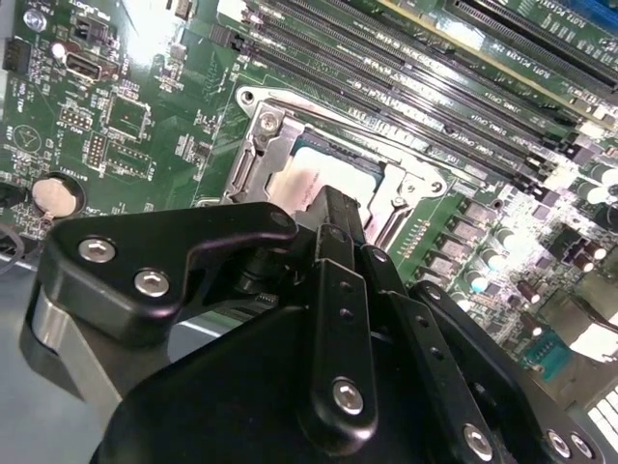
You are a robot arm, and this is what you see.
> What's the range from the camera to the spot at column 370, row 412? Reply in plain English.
That's 62 mm.
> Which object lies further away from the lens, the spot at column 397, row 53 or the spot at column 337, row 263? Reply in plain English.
It would be the spot at column 397, row 53.
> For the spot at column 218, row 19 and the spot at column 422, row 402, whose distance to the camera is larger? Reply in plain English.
The spot at column 218, row 19 is farther.
